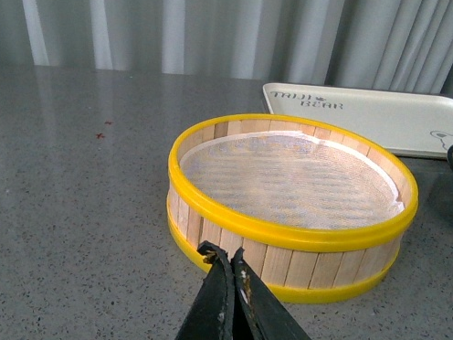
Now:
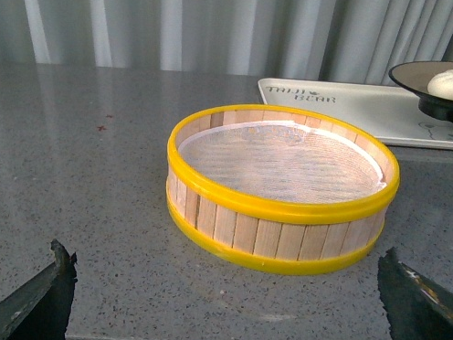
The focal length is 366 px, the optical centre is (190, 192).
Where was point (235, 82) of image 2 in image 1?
[238, 87]
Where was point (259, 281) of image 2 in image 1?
hidden
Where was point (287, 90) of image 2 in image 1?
[292, 95]
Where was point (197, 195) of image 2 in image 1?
[200, 216]
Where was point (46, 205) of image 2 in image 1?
[38, 221]
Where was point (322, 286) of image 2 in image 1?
[335, 317]
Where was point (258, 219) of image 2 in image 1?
[267, 245]
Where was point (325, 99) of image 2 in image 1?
[332, 105]
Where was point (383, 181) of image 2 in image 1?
[398, 200]
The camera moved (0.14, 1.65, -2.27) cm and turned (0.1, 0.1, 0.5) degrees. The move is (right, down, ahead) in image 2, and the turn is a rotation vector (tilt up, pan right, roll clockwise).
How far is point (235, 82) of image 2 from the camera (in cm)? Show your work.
Match in image 1: (238, 87)
Lens distortion: small
Corrected for the turn = (238, 87) rotated by (-0.1, -0.1, -0.5) degrees = (236, 87)
Shift in y = 87 - 82 = 5 px, too small to triangulate
Estimated depth: about 75.9 cm
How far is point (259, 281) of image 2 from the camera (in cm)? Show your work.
Match in image 1: hidden, so can't triangulate
Estimated depth: about 29.2 cm
